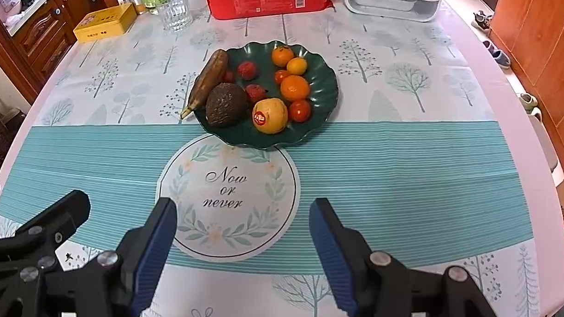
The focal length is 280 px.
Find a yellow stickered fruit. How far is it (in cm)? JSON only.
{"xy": [270, 113], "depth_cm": 38.6}
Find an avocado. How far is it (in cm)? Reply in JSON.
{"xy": [227, 108], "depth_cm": 40.9}
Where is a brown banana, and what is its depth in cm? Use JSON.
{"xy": [214, 69], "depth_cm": 44.9}
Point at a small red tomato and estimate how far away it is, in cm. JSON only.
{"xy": [299, 110], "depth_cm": 41.3}
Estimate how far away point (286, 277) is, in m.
0.30
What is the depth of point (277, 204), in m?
0.36
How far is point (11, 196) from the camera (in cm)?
42.4
